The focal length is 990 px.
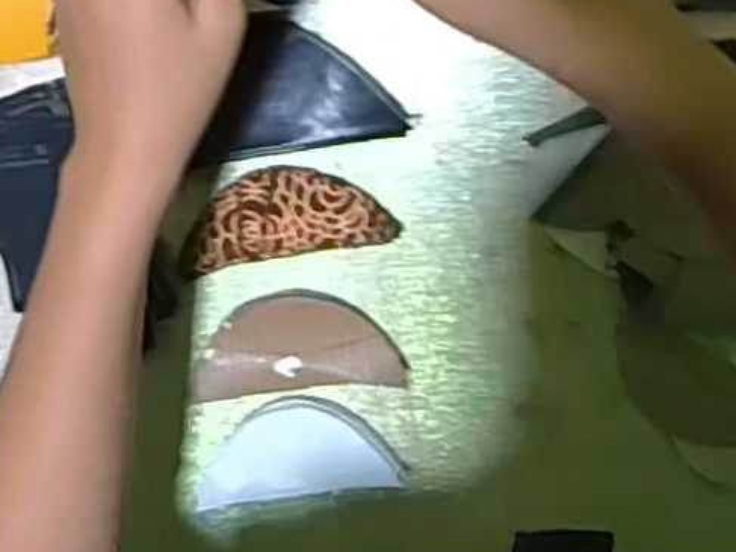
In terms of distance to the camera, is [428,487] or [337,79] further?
[428,487]

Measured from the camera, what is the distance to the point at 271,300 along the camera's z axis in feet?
1.808

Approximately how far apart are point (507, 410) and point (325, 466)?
0.341 ft

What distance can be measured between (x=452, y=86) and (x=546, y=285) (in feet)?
0.392

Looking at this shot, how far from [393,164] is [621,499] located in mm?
221

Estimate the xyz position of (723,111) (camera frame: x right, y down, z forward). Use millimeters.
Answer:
(120, -57, 345)

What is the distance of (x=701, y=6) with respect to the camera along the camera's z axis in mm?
499

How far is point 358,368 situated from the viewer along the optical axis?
0.553 m

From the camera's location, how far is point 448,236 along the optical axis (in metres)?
0.545

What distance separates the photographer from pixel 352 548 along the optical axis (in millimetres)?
556

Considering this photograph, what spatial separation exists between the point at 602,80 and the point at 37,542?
0.268 metres

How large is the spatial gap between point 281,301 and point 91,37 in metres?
0.229

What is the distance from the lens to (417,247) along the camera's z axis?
54.7cm

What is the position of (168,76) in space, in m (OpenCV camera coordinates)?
(-0.073, -0.073, 0.354)

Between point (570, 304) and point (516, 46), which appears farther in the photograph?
point (570, 304)

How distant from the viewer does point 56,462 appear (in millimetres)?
384

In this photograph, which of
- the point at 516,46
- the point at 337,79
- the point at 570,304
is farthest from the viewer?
the point at 570,304

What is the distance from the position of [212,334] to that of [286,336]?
0.134 ft

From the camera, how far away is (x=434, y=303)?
551 mm

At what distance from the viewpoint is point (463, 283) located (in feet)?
1.804

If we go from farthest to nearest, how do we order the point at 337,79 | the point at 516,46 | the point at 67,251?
the point at 337,79, the point at 67,251, the point at 516,46

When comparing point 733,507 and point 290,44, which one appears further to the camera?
point 733,507

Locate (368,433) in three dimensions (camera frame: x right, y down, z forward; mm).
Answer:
(-1, 85, 558)
